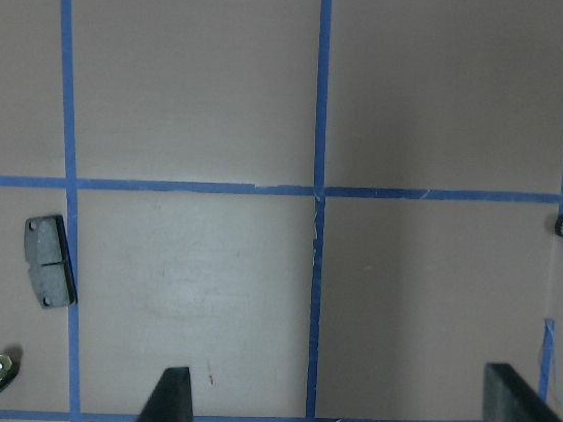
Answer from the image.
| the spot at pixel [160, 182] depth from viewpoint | 467 mm |
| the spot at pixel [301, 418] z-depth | 500 mm |
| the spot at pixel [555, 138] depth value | 455 mm |
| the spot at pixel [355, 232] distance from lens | 471 mm |
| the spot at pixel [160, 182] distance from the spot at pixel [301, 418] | 281 mm |
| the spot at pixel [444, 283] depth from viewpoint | 478 mm |
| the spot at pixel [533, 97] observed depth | 450 mm |
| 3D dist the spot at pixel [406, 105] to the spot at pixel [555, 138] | 149 mm |
